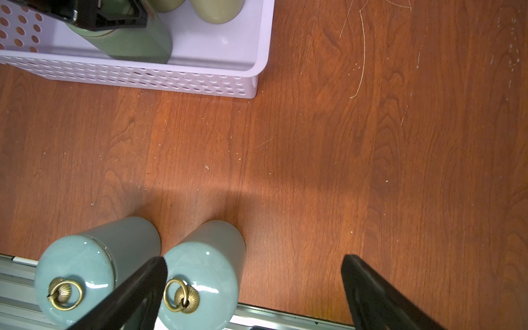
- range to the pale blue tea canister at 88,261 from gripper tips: 0.164 metres
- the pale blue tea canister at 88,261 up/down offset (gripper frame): down: 0.057 metres
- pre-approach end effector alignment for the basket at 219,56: left: 0.053 metres; up: 0.096 metres
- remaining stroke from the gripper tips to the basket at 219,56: 0.227 metres
